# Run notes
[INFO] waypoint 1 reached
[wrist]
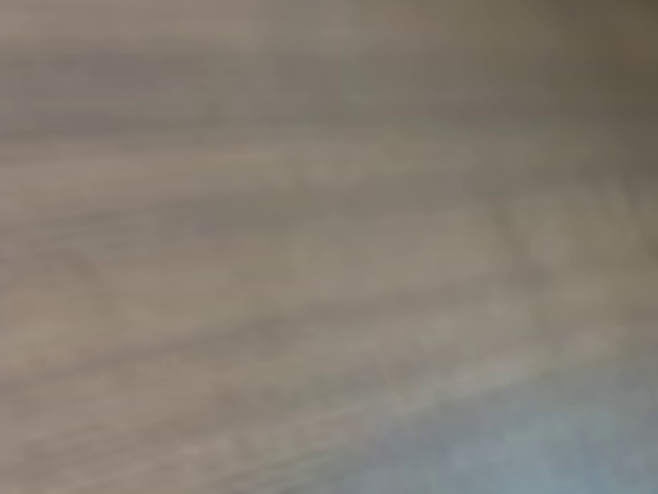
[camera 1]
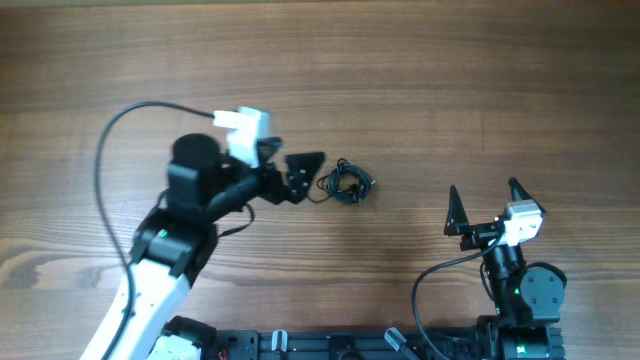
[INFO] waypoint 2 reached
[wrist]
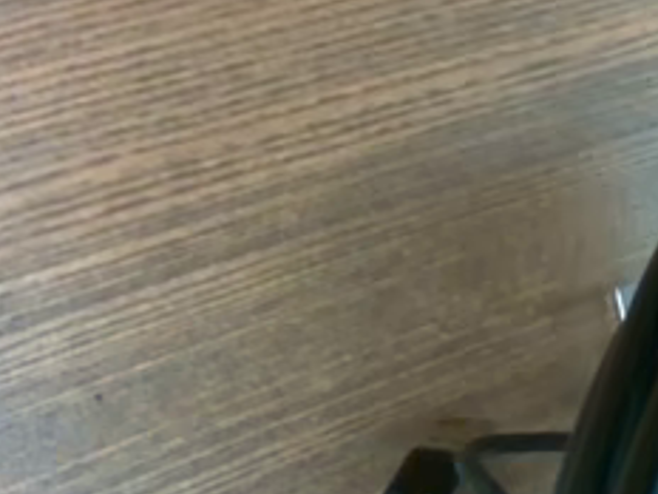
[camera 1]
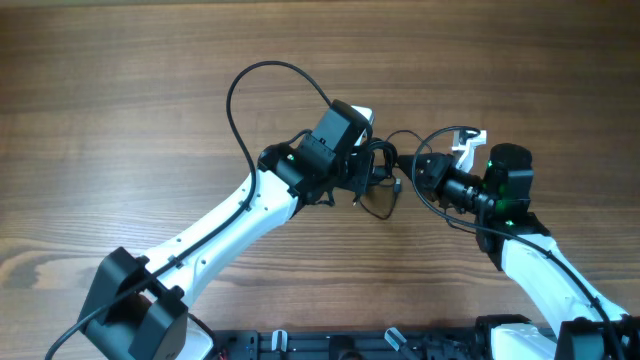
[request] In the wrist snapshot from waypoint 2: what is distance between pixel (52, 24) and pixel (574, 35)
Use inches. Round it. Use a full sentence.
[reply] Taking depth into account, pixel (52, 24) and pixel (574, 35) are 5 inches apart.
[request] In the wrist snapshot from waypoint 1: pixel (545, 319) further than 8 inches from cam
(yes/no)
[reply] Yes.
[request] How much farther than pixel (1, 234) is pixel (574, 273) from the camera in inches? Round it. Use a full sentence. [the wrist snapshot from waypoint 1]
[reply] Pixel (574, 273) is more remote from the camera than pixel (1, 234) by 4 inches.
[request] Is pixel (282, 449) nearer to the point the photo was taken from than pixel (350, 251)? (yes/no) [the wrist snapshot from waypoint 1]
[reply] Yes.
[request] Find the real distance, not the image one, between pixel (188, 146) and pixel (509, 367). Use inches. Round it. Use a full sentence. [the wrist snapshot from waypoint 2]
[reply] The distance of pixel (188, 146) from pixel (509, 367) is about 4 inches.
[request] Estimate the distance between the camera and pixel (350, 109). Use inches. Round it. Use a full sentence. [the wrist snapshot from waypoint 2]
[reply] From the lens, pixel (350, 109) is about 9 inches away.
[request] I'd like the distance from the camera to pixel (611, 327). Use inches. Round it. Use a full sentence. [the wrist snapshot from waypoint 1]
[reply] The camera depth at pixel (611, 327) is 18 inches.
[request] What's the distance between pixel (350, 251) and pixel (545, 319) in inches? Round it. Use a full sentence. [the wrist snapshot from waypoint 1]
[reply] The Euclidean distance from pixel (350, 251) to pixel (545, 319) measures 4 inches.
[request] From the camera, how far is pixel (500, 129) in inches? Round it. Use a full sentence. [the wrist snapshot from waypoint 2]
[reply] The range from the camera to pixel (500, 129) is 9 inches.
